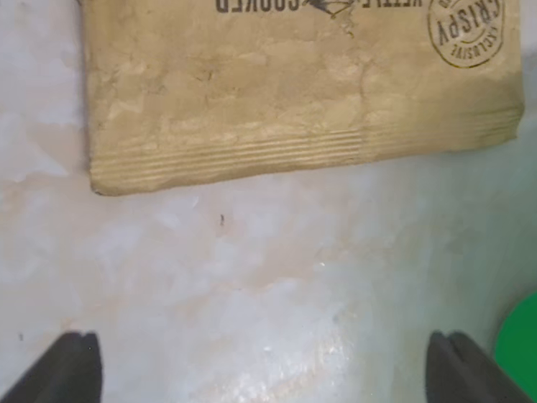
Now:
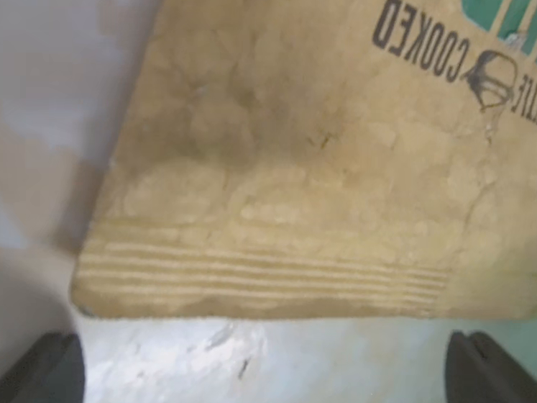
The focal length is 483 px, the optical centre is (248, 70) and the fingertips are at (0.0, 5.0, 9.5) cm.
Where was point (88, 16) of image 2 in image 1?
[58, 62]
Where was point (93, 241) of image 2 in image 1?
[95, 163]
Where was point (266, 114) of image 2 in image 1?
[162, 74]
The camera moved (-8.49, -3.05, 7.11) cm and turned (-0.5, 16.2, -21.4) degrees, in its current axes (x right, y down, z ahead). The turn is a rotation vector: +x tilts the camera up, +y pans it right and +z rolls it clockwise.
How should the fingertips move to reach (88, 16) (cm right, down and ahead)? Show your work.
In image 1: (58, 62)
Lens distortion: small
Corrected for the turn = (58, 62) rotated by (0.5, -16.2, 21.4) degrees = (-101, -53)
Parallax in x = -101 − 88 = -189 px
Pixels from centre = -101 − 248 = -349 px
Depth = (focal length × move right − pixels from centre × move ahead) / parallax = (483 × (-8.49) − (-349) × 7.11) / (-189) = (-4100.67 − (-2481.39)) / (-189) = -1619.28 / (-189) = 8.6 cm
Right of the camera = (x − centre x) × depth / focal length = (88 − 248) × 8.6 / 483 = -2.8 cm
Down from the camera = (y − centre y) × depth / focal length = (16 − 70) × 8.6 / 483 = -1.0 cm
Offset = (right, down, depth) − fingertips = (-2.8, -1.0, 8.6) − (0.0, 5.0, 9.5) = (-2.8, -6.0, -0.9) cm
Between the fingers? no
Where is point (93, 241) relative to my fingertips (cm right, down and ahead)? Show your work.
In image 1: (95, 163)
Lens distortion: small
Corrected for the turn = (95, 163) rotated by (0.5, -16.2, 21.4) degrees = (-100, 73)
Parallax in x = -100 − 93 = -193 px
Pixels from centre = -100 − 248 = -348 px
Depth = (focal length × move right − pixels from centre × move ahead) / parallax = (483 × (-8.49) − (-348) × 7.11) / (-193) = (-4100.67 − (-2474.28)) / (-193) = -1626.39 / (-193) = 8.4 cm
Right of the camera ≈ -2.7 cm
Down from the camera ≈ 2.8 cm
Offset = (right, down, depth) − fingertips = (-2.7, 2.8, 8.4) − (0.0, 5.0, 9.5) = (-2.7, -2.2, -1.1) cm
Between the fingers? no
